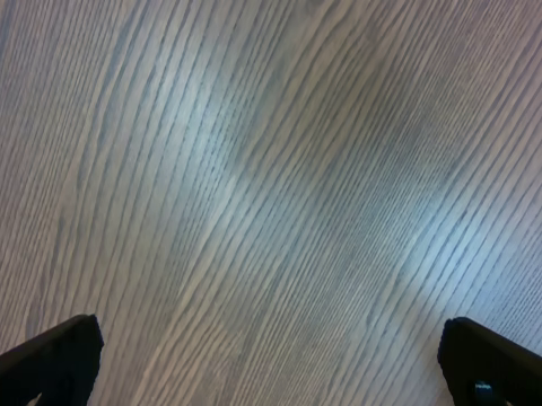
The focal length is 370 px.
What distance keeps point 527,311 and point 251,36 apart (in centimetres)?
34.5

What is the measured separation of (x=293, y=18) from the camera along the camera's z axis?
27.6 centimetres

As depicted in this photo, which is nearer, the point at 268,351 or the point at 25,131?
the point at 25,131

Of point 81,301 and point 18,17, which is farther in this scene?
point 81,301

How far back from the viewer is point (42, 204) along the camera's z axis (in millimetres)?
312

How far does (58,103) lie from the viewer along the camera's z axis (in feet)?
0.95

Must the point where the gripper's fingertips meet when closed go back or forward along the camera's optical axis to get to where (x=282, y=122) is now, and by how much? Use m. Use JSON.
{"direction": "forward", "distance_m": 0.200}

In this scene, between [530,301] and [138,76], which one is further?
[530,301]

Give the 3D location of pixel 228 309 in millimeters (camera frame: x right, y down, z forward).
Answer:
(-39, 98, 336)

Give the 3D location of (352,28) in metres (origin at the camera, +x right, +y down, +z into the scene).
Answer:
(0.062, -0.133, 0.278)

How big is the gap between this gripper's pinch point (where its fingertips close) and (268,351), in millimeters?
274

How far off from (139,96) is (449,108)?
0.25 m

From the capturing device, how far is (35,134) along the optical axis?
0.30m

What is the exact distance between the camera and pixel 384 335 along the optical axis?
1.124 feet

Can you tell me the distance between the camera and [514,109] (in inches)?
11.51

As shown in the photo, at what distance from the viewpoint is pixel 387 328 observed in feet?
1.12

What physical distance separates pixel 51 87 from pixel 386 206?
0.29 meters

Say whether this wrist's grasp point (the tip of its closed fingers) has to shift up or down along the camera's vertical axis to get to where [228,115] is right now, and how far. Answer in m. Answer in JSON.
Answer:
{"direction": "up", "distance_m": 0.105}

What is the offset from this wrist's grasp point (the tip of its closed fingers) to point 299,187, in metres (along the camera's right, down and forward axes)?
(0.025, -0.047, 0.213)

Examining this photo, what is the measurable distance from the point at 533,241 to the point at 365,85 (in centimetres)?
20.4

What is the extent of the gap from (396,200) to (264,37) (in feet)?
0.56

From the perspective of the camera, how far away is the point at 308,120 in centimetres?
29.4

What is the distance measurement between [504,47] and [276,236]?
23.4 centimetres

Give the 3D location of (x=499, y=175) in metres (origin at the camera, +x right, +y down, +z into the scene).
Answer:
(0.192, -0.023, 0.305)

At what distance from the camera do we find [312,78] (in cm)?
28.7
